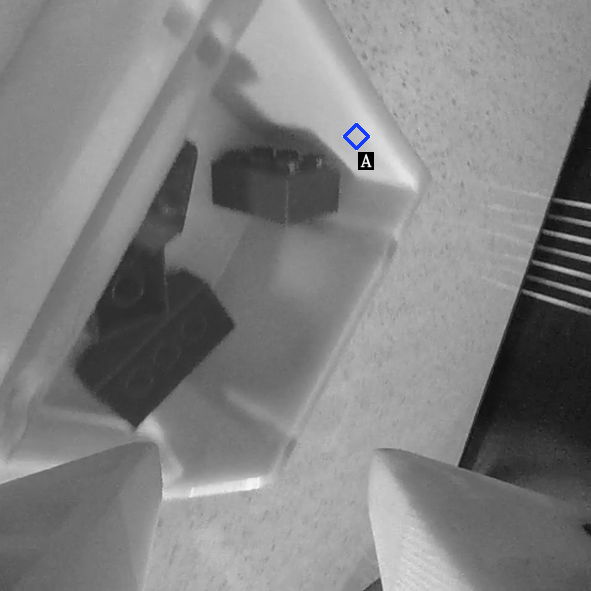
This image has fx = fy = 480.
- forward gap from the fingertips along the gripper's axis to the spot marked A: 12 cm
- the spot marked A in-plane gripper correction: right 3 cm / up 4 cm
